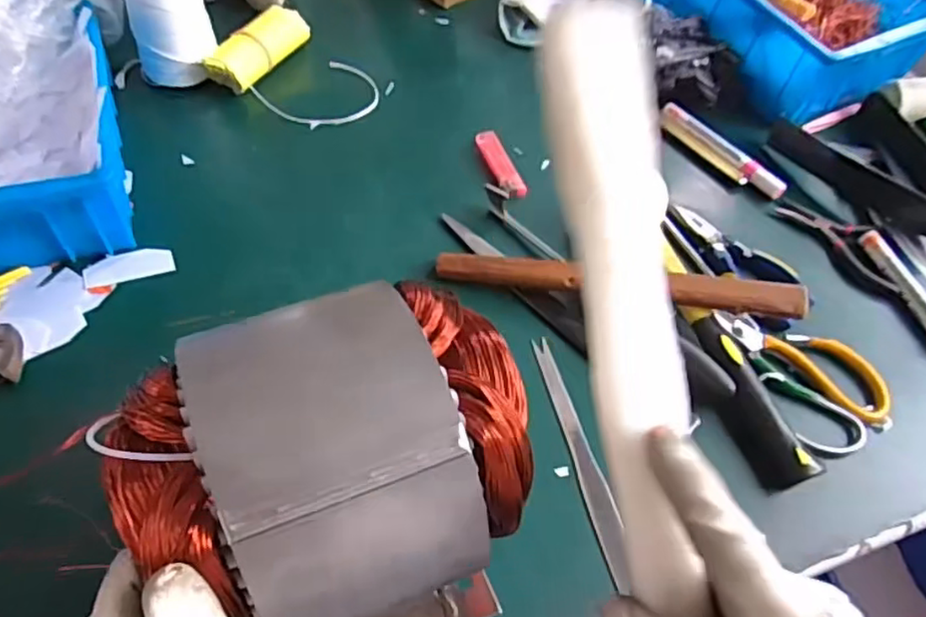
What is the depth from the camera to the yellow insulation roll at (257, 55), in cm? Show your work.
Opposite edges: (216, 82), (299, 14)
Actual span across the line of sight ≈ 10.9 cm
Apparent span = √((299 − 216)² + (82 − 14)²) = 107 px
Focal length ≈ 640 px
Distance = focal length × actual span ÷ apparent span = 640 × 10.9 ÷ 107 = 65.2 cm
